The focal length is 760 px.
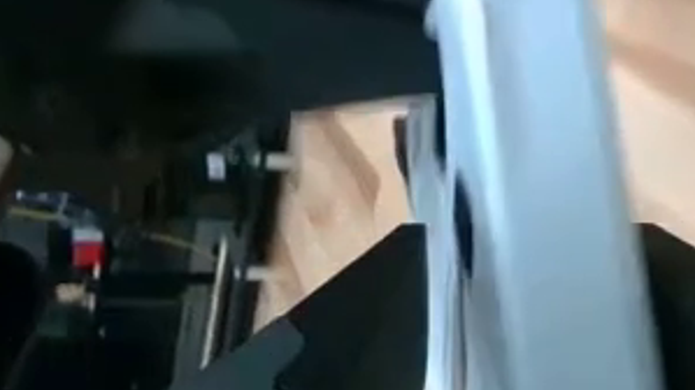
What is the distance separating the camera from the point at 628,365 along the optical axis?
78mm

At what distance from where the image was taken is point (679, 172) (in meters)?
0.21

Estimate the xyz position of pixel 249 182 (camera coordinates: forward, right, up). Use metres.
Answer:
(0.670, -0.081, 0.012)

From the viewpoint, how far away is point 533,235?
82 mm

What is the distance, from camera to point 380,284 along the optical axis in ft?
0.28

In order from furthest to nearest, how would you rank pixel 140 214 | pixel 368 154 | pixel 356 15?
pixel 140 214 > pixel 368 154 > pixel 356 15

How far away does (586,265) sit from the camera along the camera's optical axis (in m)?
0.08

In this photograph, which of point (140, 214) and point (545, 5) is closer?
point (545, 5)

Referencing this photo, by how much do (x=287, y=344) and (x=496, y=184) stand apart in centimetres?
2.9

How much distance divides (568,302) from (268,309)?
0.60 m

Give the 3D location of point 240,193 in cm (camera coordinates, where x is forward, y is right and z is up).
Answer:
(67.6, -8.9, 0.2)

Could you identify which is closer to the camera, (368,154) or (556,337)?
(556,337)

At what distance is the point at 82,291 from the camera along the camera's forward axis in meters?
4.74

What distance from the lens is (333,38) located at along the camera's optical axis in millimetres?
120

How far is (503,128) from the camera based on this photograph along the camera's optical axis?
0.09m

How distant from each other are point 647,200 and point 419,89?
131 millimetres

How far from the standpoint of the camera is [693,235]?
0.21m

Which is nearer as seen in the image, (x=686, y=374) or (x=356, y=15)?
(x=686, y=374)

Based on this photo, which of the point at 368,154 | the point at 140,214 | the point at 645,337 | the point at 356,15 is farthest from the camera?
the point at 140,214

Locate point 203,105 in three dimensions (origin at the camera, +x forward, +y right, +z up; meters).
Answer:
(0.134, -0.024, 0.016)

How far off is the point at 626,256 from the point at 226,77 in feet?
0.24

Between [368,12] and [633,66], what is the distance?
0.472ft

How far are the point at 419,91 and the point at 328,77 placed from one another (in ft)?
0.05
